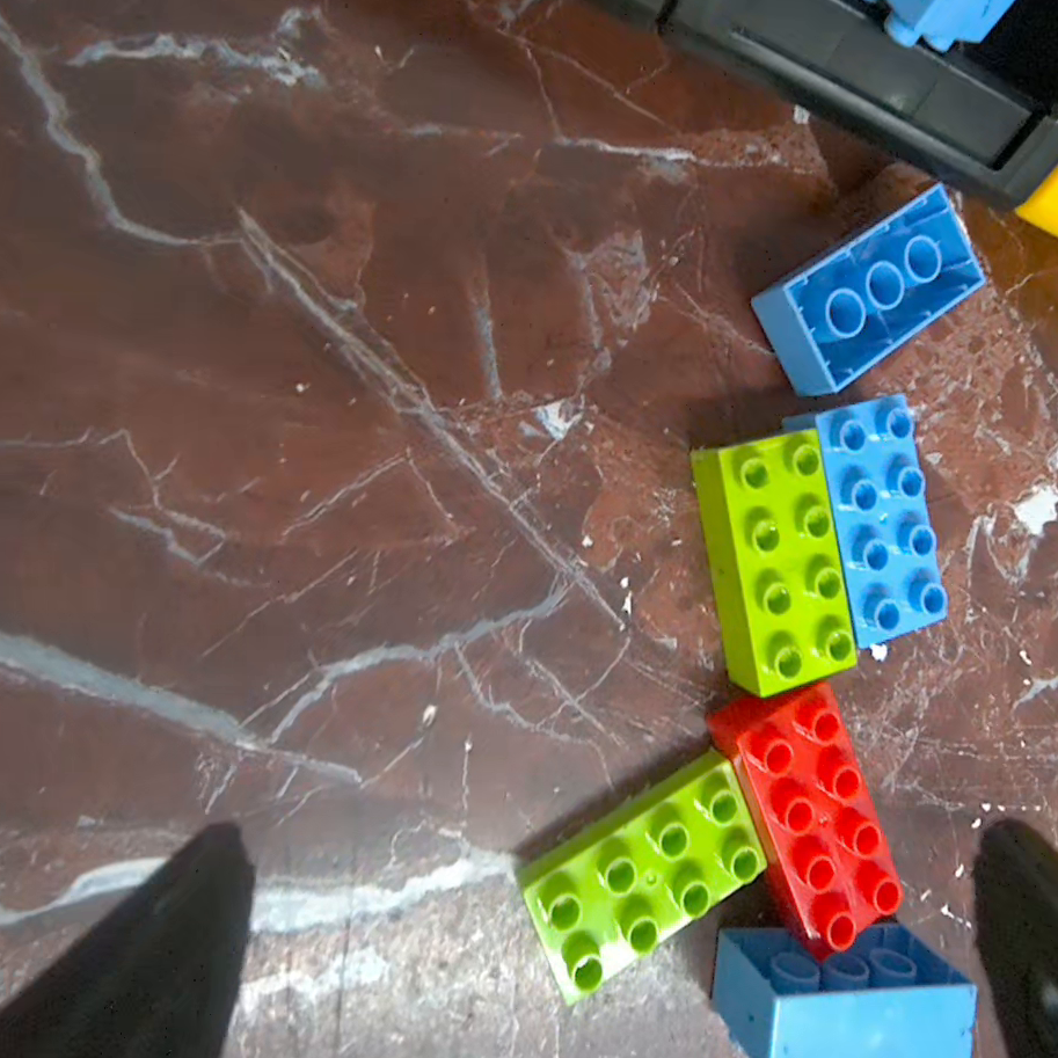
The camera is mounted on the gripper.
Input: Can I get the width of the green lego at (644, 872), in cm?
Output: roughly 3.4 centimetres
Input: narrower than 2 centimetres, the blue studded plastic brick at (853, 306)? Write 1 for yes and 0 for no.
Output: 0
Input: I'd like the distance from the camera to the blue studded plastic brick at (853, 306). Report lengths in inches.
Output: The depth is 8.8 inches.
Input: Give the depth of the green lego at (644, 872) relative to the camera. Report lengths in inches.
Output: It's roughly 8.1 inches from the lens.
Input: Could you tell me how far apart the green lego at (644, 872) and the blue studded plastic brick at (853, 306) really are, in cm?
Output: It comes to 15.6 centimetres.
